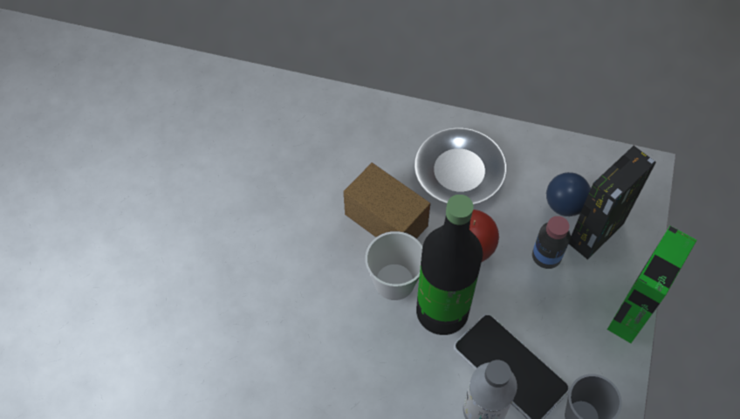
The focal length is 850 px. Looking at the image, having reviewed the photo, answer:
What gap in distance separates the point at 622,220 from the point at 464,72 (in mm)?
1317

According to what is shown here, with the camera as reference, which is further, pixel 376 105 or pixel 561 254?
pixel 376 105

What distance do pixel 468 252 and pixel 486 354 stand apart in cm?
22.1

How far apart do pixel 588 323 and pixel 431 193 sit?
0.30m

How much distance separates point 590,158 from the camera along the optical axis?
4.424 ft

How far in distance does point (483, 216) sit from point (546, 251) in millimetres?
103

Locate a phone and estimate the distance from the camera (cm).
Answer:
[522, 360], 117.6 cm

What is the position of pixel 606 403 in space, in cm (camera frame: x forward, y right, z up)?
(111.2, 30.9, -25.3)

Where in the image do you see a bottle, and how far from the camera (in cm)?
(448, 271), 103.4 cm

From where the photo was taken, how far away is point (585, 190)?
1.25m

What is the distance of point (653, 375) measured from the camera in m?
2.04

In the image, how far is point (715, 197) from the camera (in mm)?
2282

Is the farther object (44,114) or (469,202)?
(44,114)

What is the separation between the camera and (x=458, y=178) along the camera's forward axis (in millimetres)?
1327

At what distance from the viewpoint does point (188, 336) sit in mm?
1206

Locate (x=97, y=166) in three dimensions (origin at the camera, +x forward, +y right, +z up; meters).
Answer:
(1.349, -0.432, 0.068)

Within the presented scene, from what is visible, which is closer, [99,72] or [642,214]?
[642,214]

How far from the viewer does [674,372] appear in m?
2.04

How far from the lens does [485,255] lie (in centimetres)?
121.5
